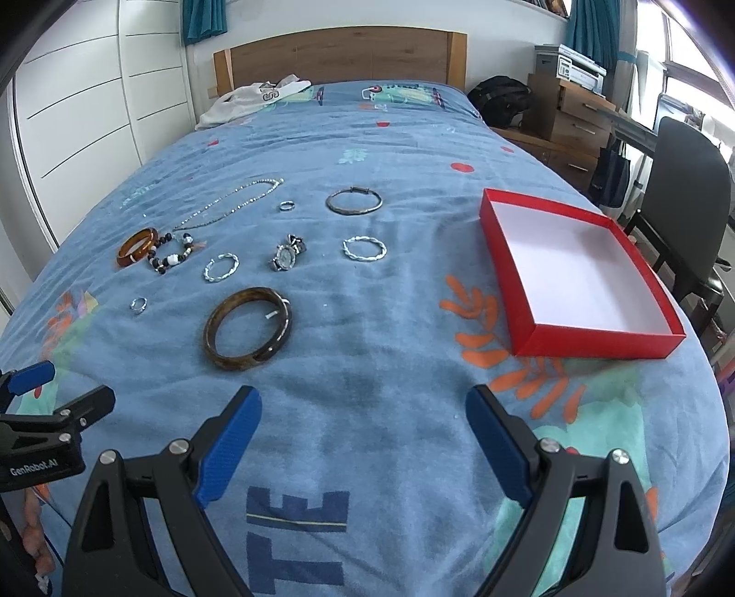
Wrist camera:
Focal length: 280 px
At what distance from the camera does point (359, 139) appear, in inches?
21.8 in.
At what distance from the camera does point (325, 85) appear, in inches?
43.3 in.
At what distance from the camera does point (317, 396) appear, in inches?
6.7 in.
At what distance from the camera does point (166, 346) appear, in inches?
7.9 in.
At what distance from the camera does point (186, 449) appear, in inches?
2.5 in.
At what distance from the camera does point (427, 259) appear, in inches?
9.9 in.
